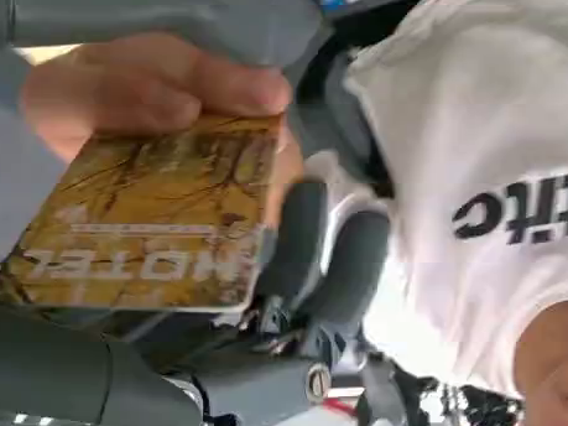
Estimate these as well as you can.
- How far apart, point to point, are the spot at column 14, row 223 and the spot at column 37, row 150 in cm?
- about 84 cm
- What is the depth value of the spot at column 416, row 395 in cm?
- about 182 cm
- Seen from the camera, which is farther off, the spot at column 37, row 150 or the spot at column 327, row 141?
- the spot at column 37, row 150
